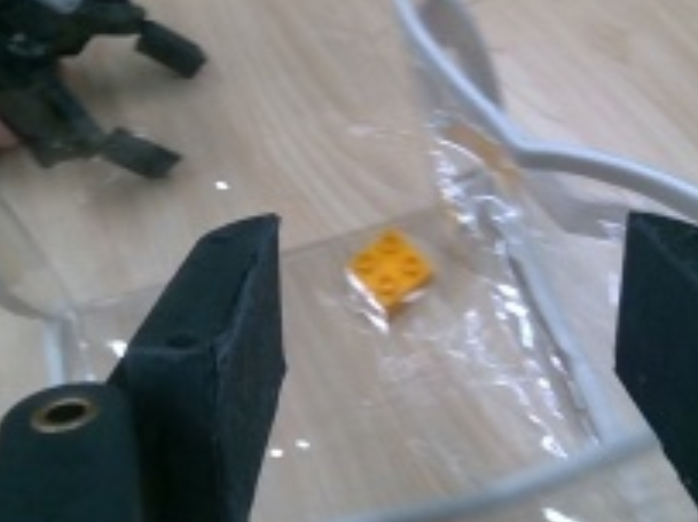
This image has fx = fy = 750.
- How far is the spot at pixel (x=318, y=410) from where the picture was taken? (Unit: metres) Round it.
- 0.36 m
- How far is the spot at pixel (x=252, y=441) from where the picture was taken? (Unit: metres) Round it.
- 0.09 m
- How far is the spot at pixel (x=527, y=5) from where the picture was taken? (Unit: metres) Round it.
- 0.47 m
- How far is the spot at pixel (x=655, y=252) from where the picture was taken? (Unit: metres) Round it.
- 0.09 m
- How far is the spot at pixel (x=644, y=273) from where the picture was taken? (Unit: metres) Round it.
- 0.10 m
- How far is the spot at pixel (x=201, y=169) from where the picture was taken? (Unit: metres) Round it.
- 0.43 m
